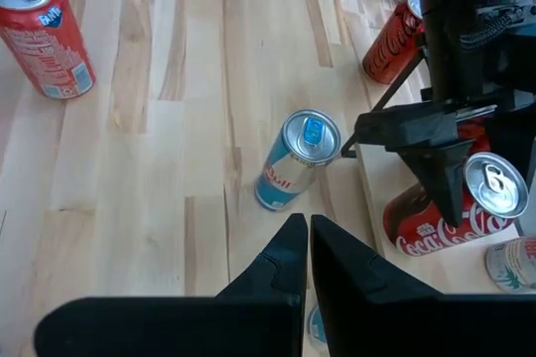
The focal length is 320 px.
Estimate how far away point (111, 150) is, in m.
0.36
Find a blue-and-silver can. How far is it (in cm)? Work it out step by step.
Location: (307, 147)
Opposite edges: (275, 143), (314, 177)
Size in the image = √((314 − 275)² + (177 − 143)²) = 52 px
Real size ≈ 4.7 cm
Depth = focal length × real size ÷ size in the image = 320 × 4.7 ÷ 52 = 28.9 cm
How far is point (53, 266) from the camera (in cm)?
29.9
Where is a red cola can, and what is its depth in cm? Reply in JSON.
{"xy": [35, 23], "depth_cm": 27.6}
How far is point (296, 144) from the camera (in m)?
0.27
